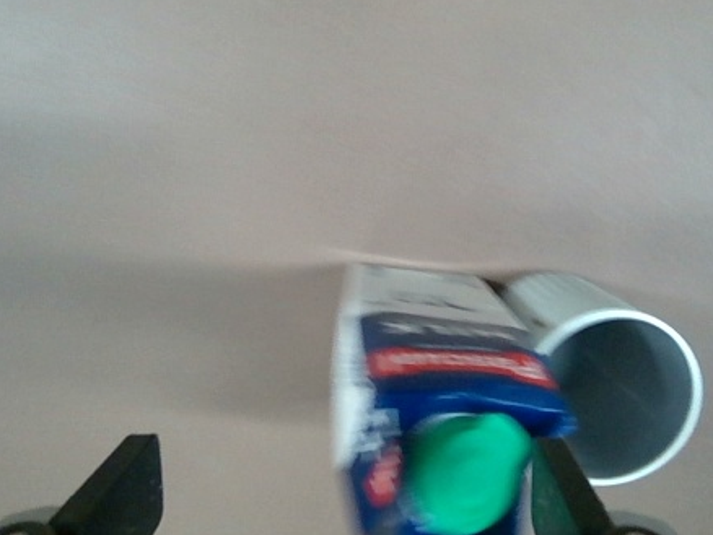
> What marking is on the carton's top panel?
It has a red band with blurry white lettering across a dark blue area.
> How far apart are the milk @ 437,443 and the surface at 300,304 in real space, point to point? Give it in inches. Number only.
7.5
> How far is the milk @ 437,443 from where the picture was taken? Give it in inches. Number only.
7.6
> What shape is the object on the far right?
It is a hollow cylinder with a round open end.
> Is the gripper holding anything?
The gripper doesn't seem to have a firm hold on anything, though its right finger is right next to or touching a blue and white carton.
